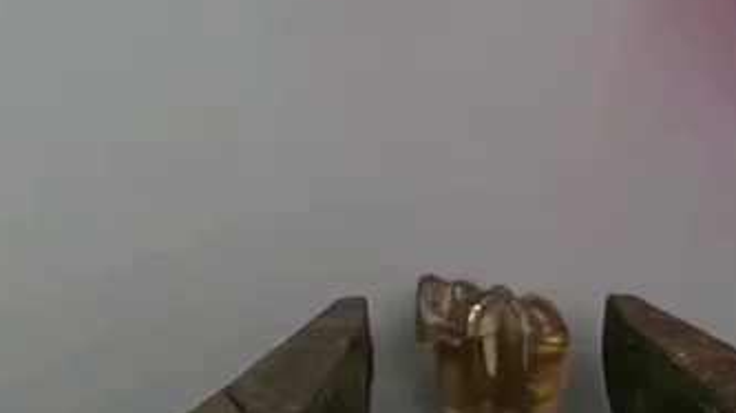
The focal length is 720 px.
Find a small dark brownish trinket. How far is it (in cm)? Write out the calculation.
Pixel: (491, 330)
Edge pixels: (438, 358), (566, 358)
Apparent size = 566 - 438 = 128 px
Real size ≈ 1.8 cm
Distance = focal length · real size / apparent size = 720 · 1.8 / 128 = 10.1 cm
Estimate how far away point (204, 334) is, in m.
0.105
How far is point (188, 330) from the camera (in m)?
0.105
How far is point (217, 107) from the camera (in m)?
0.120
